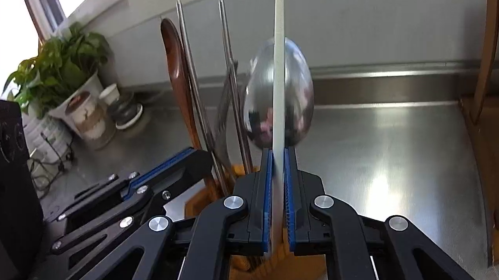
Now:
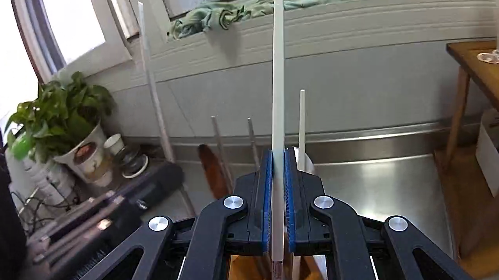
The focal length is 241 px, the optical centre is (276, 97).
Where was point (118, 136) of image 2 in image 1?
[114, 86]
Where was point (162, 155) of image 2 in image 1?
[156, 103]
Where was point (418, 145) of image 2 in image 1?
[441, 89]
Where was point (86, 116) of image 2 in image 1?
[82, 66]
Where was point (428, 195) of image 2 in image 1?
[455, 148]
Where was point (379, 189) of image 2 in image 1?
[397, 137]
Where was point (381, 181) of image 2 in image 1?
[399, 128]
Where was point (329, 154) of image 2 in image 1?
[338, 94]
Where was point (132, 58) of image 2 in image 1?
out of view
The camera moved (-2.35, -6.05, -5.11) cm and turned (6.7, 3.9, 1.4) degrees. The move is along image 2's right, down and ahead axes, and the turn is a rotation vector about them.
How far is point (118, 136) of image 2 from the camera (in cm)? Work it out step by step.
In image 1: (114, 86)
Lens distortion: too large to triangulate
Estimated depth ≈ 52.2 cm
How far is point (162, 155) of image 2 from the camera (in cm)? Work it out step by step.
In image 1: (156, 103)
Lens distortion: too large to triangulate
Estimated depth ≈ 51.5 cm
